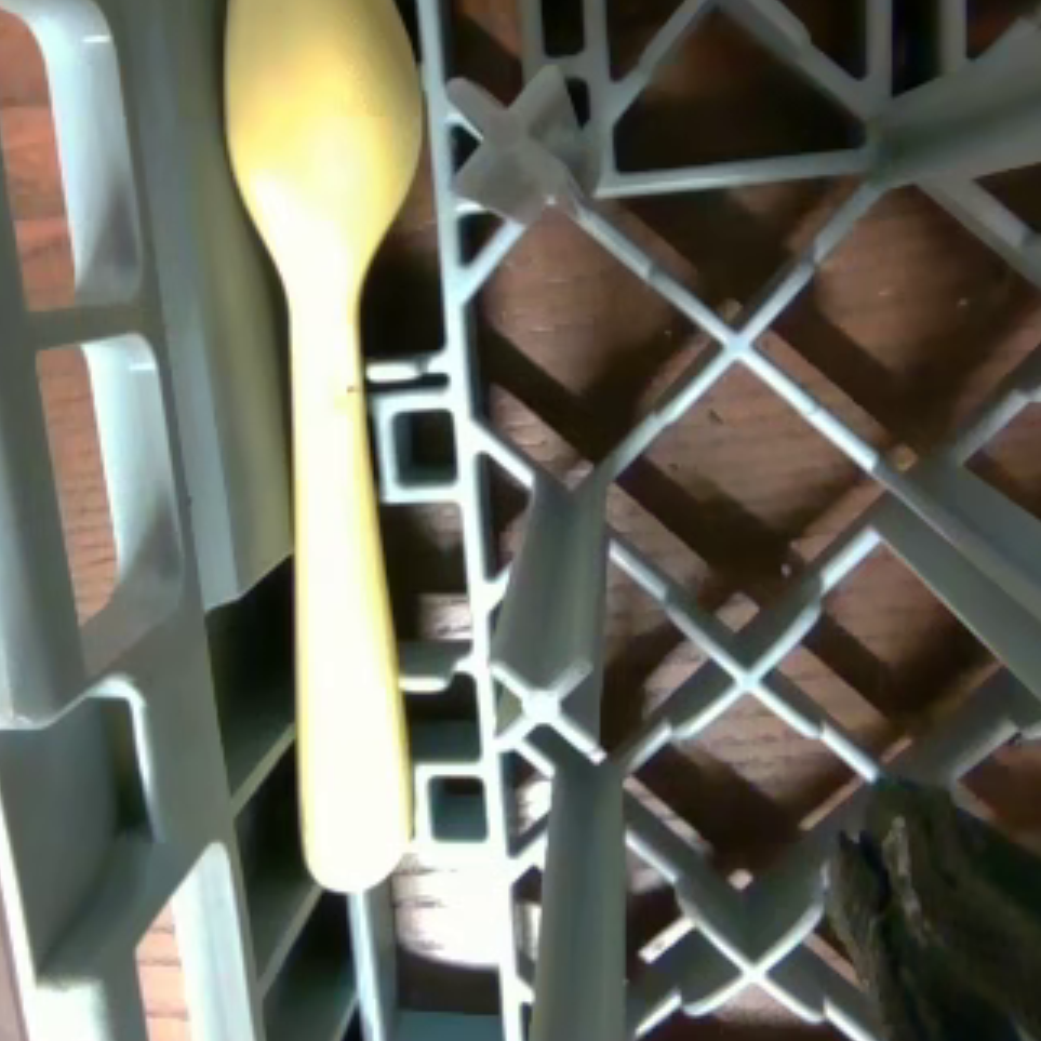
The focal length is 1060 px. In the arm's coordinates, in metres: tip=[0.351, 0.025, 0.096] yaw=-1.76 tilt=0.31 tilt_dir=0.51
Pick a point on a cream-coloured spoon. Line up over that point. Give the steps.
Cream-coloured spoon: at (325, 92)
Spot straight below the gripper: (484, 594)
Error right in the image: about -0.021 m
Error up in the image: about 0.079 m
Image right, in the arm's axes = (cos(yaw), sin(yaw)) = (cos(-1.76), sin(-1.76)) = (-0.188, -0.982)
Image up, in the arm's axes = (-sin(yaw), cos(yaw)) = (0.982, -0.188)
Move = error right * image right + error up * image up = -0.021 * (-0.188, -0.982) + 0.079 * (0.982, -0.188) = (0.082, 0.006) m
New position = tip + move = (0.351, 0.025) + (0.082, 0.006) = (0.433, 0.031) m
Distance to move = sqrt(0.082^2 + 0.006^2) = 0.082 m
Already lined up (within 0.02 m)? 0.082 >= 0.02, so no
